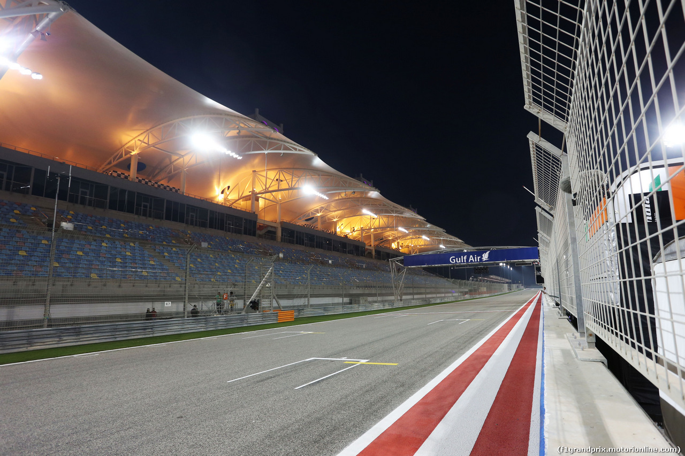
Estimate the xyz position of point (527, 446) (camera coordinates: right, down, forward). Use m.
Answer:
(1.70, 2.00, 3.20)

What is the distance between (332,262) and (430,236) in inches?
1268

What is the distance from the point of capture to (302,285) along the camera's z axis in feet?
81.9

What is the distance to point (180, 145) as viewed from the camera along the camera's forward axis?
32875 millimetres

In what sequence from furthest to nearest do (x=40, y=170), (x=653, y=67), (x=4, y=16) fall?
1. (x=40, y=170)
2. (x=4, y=16)
3. (x=653, y=67)

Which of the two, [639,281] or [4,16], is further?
[4,16]

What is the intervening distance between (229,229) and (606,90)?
3957 cm

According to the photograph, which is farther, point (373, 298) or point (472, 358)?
point (373, 298)

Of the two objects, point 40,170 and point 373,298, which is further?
point 373,298

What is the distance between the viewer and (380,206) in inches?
2074

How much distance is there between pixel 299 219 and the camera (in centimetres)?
5256

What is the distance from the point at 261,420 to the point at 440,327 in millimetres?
11123

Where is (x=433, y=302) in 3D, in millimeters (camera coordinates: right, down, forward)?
(11104, 9106, 42750)

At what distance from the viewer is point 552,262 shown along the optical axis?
16.2 m

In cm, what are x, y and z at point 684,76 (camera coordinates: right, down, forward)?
(202, -90, 206)

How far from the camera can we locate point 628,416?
2852 millimetres

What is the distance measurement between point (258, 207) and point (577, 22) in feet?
150

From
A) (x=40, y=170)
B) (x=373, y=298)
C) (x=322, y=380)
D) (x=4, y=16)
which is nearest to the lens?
(x=322, y=380)

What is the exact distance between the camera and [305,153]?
3284 cm

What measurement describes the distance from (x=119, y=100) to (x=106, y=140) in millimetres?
6390

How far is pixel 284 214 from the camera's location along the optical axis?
51.8 metres

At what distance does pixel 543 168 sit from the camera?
7992mm

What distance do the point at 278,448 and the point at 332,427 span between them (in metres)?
0.68
